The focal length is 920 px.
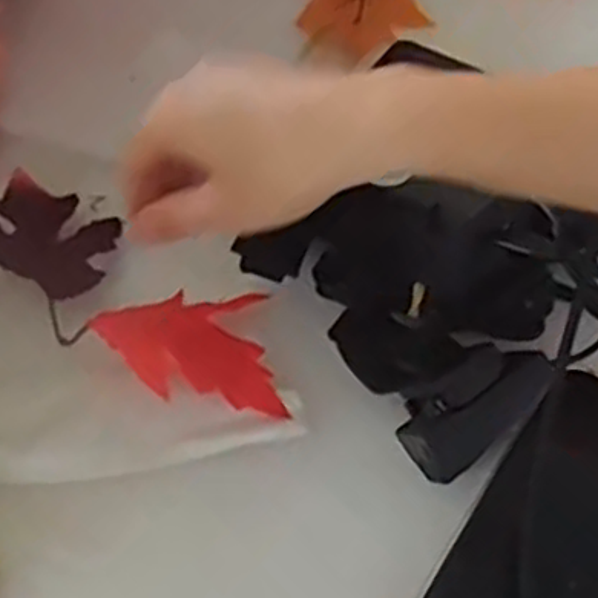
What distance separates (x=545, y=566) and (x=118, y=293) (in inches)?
9.67

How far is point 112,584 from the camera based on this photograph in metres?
0.389

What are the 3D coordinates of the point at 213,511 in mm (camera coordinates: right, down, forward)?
(-37, 92, 398)

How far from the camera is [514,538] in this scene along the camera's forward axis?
14.88 inches

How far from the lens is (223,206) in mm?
373

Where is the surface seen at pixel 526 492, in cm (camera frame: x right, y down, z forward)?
(9.7, 8.3, 38.5)

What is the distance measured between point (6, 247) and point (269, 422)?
163 mm

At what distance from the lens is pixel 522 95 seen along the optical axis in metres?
0.334

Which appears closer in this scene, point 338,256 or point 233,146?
point 233,146

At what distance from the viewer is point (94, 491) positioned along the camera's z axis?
0.409 meters

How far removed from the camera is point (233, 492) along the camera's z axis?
401 mm

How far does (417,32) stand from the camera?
565 millimetres

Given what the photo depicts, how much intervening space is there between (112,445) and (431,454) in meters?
0.144

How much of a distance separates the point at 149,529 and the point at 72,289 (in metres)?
0.135

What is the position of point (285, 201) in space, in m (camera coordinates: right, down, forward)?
(-0.005, -0.038, 0.364)

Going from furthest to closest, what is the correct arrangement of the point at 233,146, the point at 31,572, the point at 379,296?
1. the point at 379,296
2. the point at 31,572
3. the point at 233,146

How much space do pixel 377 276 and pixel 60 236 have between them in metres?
0.164

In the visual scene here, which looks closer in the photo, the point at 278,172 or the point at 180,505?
the point at 278,172

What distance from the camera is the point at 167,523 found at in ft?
1.309

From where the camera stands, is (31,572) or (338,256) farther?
(338,256)

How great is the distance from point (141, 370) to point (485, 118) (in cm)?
18.0

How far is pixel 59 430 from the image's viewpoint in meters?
0.428

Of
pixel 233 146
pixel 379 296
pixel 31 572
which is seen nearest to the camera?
pixel 233 146
